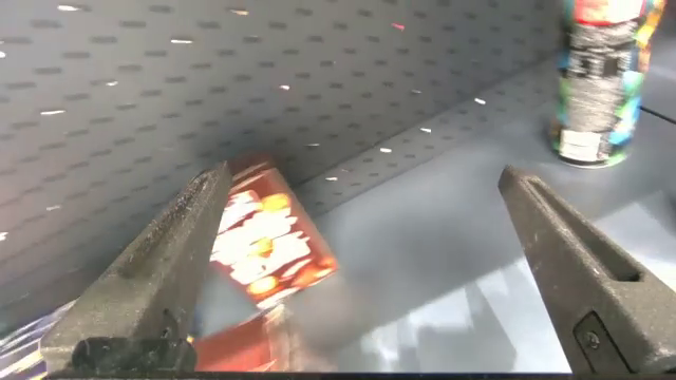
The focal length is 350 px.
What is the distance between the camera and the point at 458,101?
0.397 metres

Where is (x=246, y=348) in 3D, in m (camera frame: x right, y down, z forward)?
(-0.044, 0.074, 0.166)

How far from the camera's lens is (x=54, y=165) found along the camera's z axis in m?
0.316

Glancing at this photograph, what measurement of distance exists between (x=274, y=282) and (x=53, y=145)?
0.761ft

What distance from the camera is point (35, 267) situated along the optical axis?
1.213ft

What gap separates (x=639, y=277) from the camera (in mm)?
75

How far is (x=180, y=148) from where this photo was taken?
0.339m

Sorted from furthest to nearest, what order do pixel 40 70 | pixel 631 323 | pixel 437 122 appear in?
1. pixel 437 122
2. pixel 40 70
3. pixel 631 323

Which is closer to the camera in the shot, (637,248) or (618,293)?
(618,293)

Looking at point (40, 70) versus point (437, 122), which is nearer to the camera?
point (40, 70)

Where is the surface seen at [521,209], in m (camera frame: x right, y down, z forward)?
(0.055, 0.005, 0.104)

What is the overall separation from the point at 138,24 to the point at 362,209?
283mm

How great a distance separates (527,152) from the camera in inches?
15.07

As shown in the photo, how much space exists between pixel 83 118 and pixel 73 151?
0.117ft

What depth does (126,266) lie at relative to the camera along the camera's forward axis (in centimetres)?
7.5

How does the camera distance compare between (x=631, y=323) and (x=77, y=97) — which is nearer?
(x=631, y=323)

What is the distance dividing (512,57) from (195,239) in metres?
0.407

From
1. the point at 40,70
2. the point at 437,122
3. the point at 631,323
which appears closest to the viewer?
the point at 631,323

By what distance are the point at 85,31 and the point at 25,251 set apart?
242 millimetres

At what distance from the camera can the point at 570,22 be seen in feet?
0.852

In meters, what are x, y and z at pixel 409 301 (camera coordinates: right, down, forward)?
(0.066, 0.100, 0.323)

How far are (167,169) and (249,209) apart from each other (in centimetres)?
12.2

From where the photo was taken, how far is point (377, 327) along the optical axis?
31.5cm
